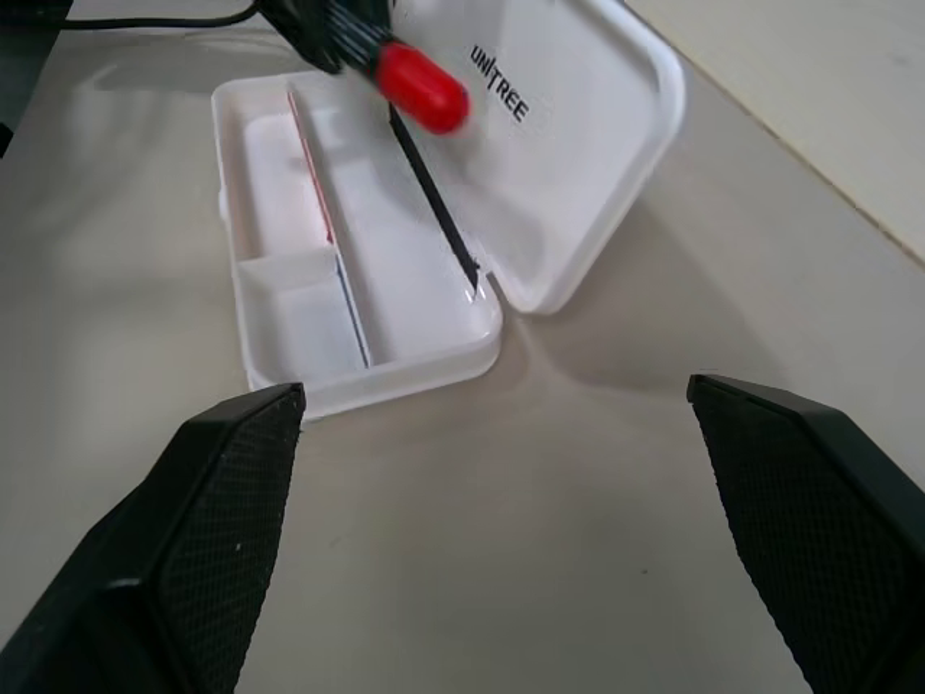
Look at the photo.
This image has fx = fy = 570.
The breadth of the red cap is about 1.6 cm.
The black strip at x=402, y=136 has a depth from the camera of 27.4 cm.
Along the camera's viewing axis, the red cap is 16.9 cm out.
